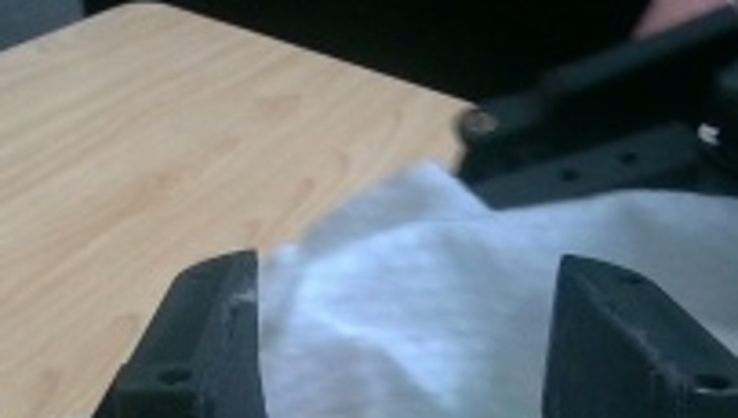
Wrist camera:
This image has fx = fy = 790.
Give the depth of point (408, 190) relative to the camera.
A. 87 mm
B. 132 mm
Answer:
B.
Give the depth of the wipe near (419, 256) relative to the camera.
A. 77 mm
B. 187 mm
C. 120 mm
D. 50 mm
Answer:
C.
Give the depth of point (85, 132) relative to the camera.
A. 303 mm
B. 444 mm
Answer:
B.
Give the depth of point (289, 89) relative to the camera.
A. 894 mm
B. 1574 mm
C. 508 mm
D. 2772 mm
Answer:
C.
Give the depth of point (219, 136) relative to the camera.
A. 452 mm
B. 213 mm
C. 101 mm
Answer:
A.
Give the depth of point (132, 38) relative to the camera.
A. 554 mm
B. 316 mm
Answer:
A.
